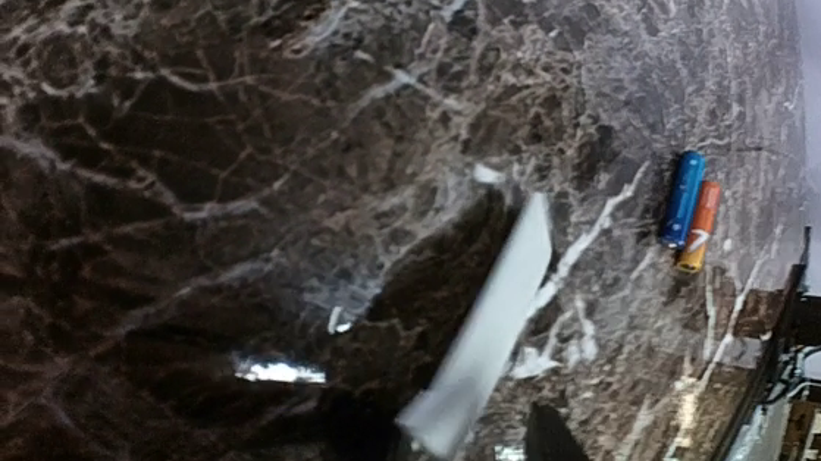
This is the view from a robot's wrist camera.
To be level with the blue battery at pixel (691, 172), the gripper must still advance 11.0 cm.
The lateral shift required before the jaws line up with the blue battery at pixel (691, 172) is 9.2 cm to the right.
